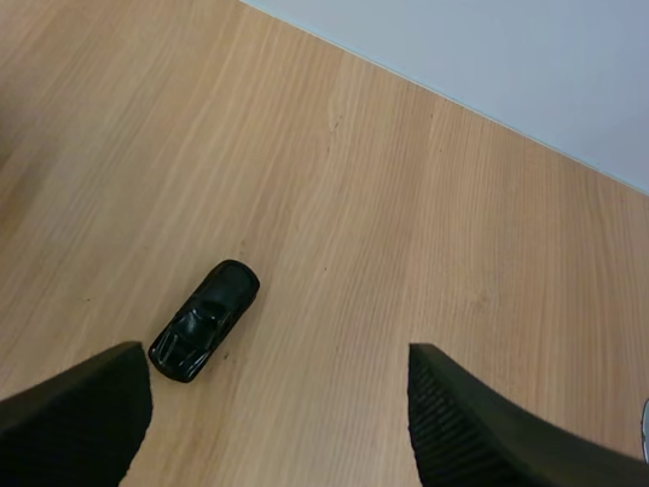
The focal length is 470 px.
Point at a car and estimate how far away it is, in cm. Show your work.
Position in the image: (181, 349)
Opposite edges: (163, 372), (248, 267)
Apparent size = sqrt((248 - 163)**2 + (372 - 267)**2) = 135 px
Actual size ~ 6.7 cm
Depth = focal length * actual size / apparent size = 470 * 6.7 / 135 = 23.3 cm
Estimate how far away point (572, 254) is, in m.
0.370
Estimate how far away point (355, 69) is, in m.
0.365
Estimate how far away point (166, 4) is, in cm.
32.7
